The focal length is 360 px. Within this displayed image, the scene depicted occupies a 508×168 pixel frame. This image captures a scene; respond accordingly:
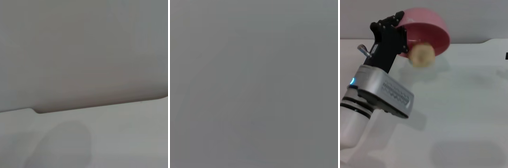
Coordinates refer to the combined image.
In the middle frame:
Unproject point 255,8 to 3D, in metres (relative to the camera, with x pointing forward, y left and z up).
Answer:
(0.473, -0.002, 0.099)

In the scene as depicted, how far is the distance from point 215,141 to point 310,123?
116mm

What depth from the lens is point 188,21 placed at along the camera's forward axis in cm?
46.2

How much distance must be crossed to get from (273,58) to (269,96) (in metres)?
0.050

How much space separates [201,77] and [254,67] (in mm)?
68

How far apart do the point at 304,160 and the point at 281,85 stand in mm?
93

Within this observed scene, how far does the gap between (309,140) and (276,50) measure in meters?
0.118

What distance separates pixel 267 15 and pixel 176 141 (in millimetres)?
200

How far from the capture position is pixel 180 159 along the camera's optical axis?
0.422 m

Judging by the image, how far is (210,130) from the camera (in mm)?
432

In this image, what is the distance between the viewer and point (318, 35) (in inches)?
18.82

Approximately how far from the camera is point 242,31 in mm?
466

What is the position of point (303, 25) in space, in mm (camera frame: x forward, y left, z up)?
(478, -64, 76)

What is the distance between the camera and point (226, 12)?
46.8cm

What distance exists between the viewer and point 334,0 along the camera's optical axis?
488 mm

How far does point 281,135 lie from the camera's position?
17.18 inches

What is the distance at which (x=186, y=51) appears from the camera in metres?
0.455

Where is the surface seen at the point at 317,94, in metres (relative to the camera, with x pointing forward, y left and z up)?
(0.449, -0.076, -0.013)
